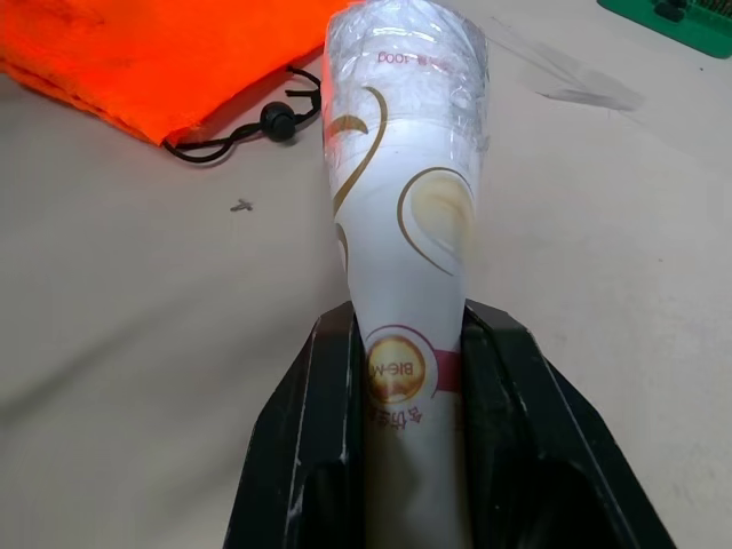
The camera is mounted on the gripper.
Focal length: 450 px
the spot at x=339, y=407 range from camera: 6 centimeters
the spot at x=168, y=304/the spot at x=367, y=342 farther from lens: The spot at x=168, y=304
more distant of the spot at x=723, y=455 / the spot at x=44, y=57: The spot at x=44, y=57
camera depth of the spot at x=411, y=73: 10 centimeters
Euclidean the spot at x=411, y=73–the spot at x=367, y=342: 6 centimeters
